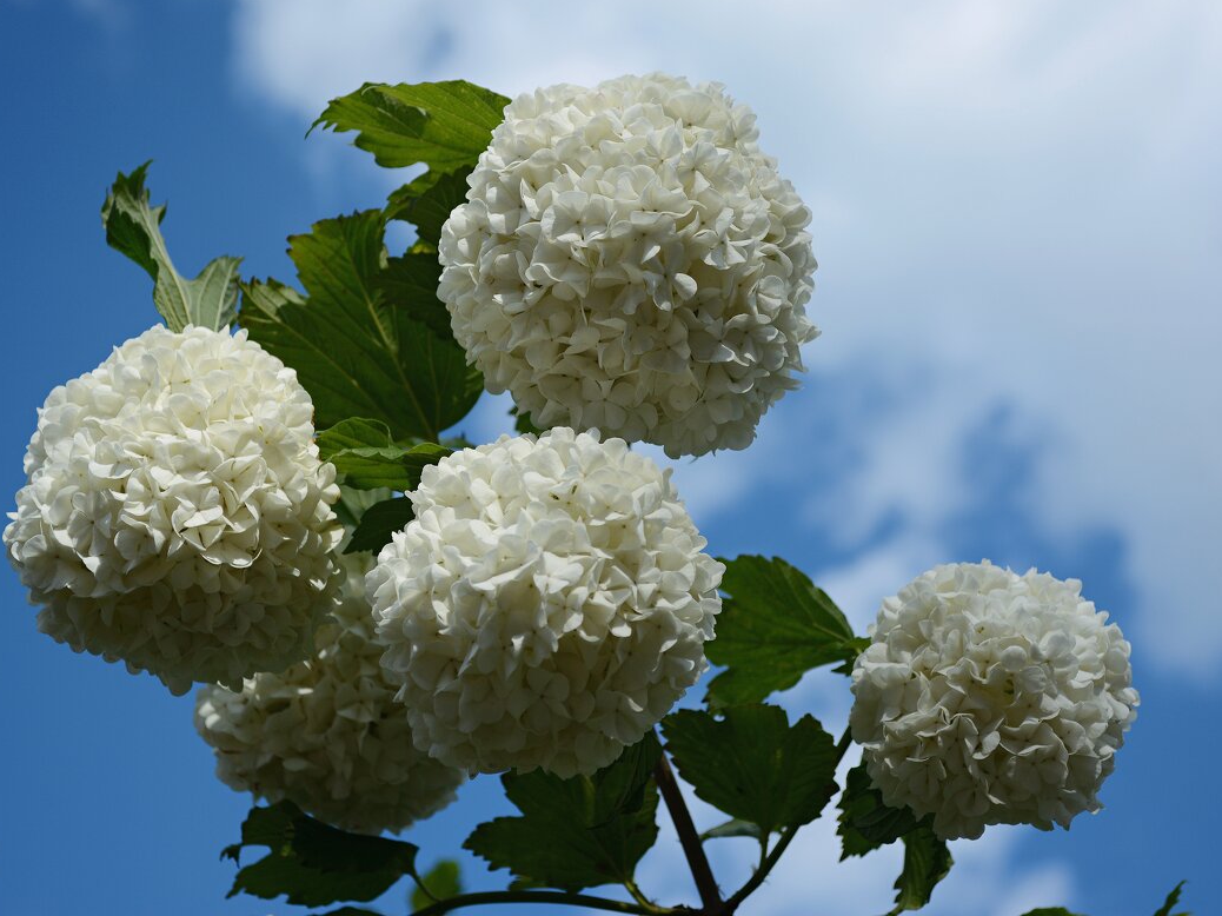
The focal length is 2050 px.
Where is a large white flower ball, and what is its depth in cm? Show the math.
Position in the image: (633, 264)
Endpoints: (506, 108), (757, 419)
Size in the image = sqrt((757 - 506)^2 + (419 - 108)^2) = 400 px
Physical size ≈ 7.8 cm
Distance from the camera = focal length * physical size / size in the image = 2050 * 7.8 / 400 = 40.0 cm
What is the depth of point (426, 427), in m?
0.492
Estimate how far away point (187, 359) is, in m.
0.421
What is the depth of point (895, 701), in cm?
41.8
